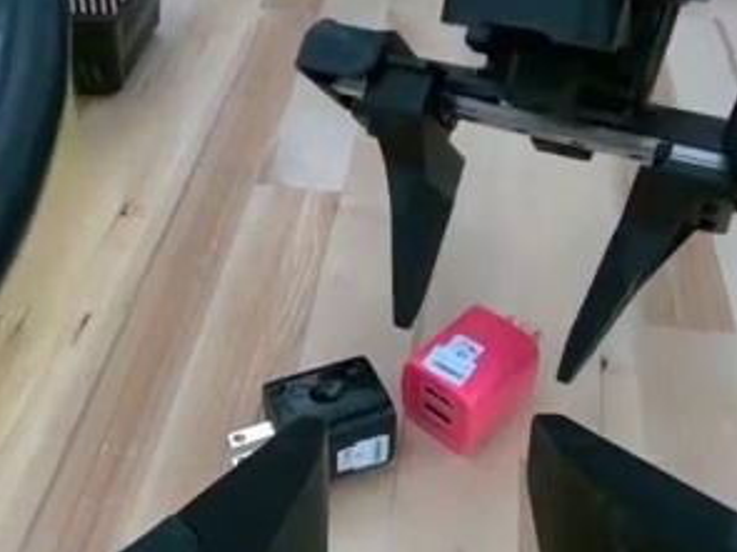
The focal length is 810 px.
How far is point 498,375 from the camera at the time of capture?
28.2cm

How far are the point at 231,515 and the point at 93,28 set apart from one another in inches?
16.55

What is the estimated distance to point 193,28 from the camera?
53.6 centimetres

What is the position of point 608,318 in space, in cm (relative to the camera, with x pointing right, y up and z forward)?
(7.7, -1.4, 26.0)

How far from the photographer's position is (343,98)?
0.31 metres

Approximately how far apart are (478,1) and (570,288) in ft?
0.56

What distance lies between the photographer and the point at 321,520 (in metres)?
0.09

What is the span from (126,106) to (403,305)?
10.05 inches

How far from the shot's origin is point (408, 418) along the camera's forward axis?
11.99 inches

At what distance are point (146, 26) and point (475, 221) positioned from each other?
0.833ft

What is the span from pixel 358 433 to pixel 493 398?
1.98 inches

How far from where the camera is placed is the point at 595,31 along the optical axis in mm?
211

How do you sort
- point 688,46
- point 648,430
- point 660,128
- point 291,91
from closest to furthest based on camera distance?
point 660,128
point 648,430
point 291,91
point 688,46

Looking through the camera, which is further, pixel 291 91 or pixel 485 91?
pixel 291 91

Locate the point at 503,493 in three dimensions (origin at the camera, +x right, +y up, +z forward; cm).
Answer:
(4.7, -7.6, 28.1)

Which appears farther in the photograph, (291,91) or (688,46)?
(688,46)

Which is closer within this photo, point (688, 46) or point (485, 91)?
point (485, 91)

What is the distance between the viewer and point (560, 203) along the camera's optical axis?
404mm

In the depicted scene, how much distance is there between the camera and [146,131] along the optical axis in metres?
0.45

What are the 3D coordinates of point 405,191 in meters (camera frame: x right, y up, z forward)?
(0.013, 0.029, 0.286)

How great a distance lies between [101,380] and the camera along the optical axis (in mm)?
316

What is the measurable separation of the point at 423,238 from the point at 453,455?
0.08 metres

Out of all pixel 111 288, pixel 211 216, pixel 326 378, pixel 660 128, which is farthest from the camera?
pixel 211 216
